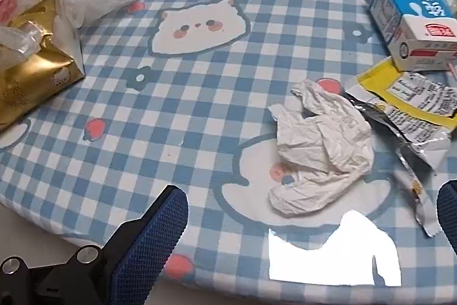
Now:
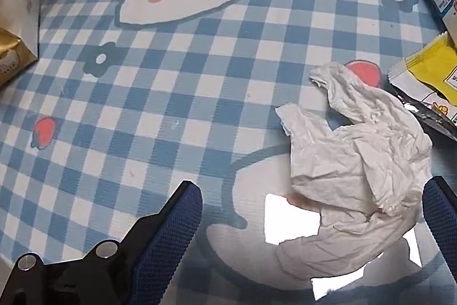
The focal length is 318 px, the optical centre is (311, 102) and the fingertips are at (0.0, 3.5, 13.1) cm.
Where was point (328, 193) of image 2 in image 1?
[301, 157]
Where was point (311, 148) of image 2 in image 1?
[290, 129]
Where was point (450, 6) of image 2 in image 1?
[392, 37]
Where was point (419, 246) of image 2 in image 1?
[367, 197]
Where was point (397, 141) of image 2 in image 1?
[345, 125]
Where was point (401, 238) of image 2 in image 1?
[350, 187]
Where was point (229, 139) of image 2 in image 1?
[237, 130]
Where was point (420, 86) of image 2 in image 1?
[366, 93]
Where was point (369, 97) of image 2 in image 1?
[329, 100]
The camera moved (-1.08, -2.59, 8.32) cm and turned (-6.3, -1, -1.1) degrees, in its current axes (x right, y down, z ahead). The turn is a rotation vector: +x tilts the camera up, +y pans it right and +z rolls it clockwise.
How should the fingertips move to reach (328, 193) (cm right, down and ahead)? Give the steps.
Match in image 1: (301, 157)
Lens distortion: small
Corrected for the turn = (301, 157) rotated by (6.3, 1, 1.1) degrees = (306, 121)
Shift in y = 121 − 193 = -72 px
Pixels from centre = 121 − 102 = 19 px
Depth = (focal length × move down − pixels from centre × move ahead) / shift = (318 × (-2.59) − 19 × 8.32) / (-72) = (-823.62 − 158.08) / (-72) = -981.7 / (-72) = 13.6 cm
Right of the camera = (x − centre x) × depth / focal length = (328 − 311) × 13.6 / 318 = 0.7 cm
Down from the camera = (y − centre y) × depth / focal length = (193 − 102) × 13.6 / 318 = 3.9 cm
Offset = (right, down, depth) − fingertips = (0.7, 3.9, 13.6) − (0.0, 3.5, 13.1) = (0.7, 0.4, 0.5) cm
Would the fingertips close on that exact spot? yes
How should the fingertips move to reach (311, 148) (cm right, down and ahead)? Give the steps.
Match in image 1: (290, 129)
Lens distortion: small
Corrected for the turn = (290, 129) rotated by (6.3, 1, 1.1) degrees = (295, 94)
Shift in y = 94 − 148 = -54 px
Pixels from centre = 94 − 102 = -8 px
Depth = (focal length × move down − pixels from centre × move ahead) / shift = (318 × (-2.59) − (-8) × 8.32) / (-54) = (-823.62 − (-66.56)) / (-54) = -757.06 / (-54) = 14.0 cm
Right of the camera = (x − centre x) × depth / focal length = (311 − 311) × 14.0 / 318 = 0.0 cm
Down from the camera = (y − centre y) × depth / focal length = (148 − 102) × 14.0 / 318 = 2.0 cm
Offset = (right, down, depth) − fingertips = (0.0, 2.0, 14.0) − (0.0, 3.5, 13.1) = (0.0, -1.5, 0.9) cm
Would the fingertips close on that exact spot? maybe
